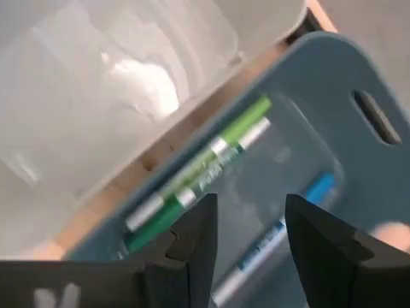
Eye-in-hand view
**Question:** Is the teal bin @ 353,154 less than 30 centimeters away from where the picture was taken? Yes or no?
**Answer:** Yes

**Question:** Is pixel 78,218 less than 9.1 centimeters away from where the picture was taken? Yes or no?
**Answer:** No

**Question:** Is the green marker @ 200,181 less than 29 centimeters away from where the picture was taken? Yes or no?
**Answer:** Yes

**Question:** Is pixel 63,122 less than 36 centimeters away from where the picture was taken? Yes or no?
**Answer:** Yes

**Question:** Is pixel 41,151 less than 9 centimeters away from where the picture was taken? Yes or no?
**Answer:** No

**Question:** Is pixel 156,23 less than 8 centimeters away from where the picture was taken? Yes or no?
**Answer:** No

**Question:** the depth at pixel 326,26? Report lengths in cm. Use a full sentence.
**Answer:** Relative to the camera, pixel 326,26 sits at a depth of 21.5 centimeters.

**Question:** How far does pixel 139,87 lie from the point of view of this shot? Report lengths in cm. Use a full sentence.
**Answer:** The estimated depth of pixel 139,87 from the camera is 19.4 centimeters.

